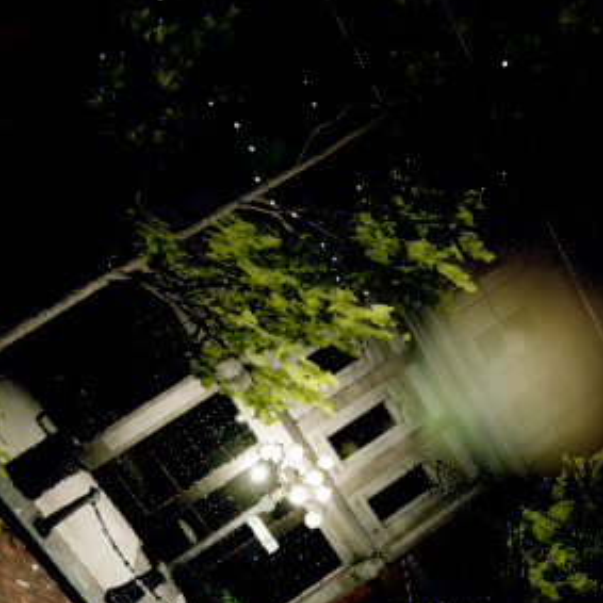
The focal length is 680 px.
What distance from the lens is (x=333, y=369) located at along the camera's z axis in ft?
45.3

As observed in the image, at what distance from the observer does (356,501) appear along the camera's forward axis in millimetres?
13711

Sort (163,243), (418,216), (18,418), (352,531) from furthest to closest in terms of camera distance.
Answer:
(352,531)
(18,418)
(418,216)
(163,243)

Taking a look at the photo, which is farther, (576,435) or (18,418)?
(576,435)

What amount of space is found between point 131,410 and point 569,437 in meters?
9.39

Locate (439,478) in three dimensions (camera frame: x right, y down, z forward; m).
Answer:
(2.98, 3.75, 13.98)

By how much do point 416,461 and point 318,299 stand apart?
6.77m

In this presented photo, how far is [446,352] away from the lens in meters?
13.9

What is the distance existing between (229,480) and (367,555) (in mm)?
3221

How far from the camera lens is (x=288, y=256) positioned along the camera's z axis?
7781 millimetres

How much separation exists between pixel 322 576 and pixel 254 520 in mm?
4858

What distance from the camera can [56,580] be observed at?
838 centimetres

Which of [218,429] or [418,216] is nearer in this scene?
[418,216]

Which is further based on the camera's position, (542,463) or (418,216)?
(542,463)

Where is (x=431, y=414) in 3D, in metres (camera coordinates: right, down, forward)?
(2.75, 2.35, 13.96)

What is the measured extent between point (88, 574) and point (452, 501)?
7783mm

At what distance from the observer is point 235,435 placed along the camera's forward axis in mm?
13396

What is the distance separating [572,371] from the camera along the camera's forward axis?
14587 millimetres

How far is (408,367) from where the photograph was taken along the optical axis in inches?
548

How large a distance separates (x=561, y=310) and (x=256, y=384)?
8400mm

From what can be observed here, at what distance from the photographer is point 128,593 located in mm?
9076

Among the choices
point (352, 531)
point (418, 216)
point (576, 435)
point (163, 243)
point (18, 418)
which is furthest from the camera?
point (576, 435)

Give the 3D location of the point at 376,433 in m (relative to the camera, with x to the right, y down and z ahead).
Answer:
(1.57, 2.74, 13.88)
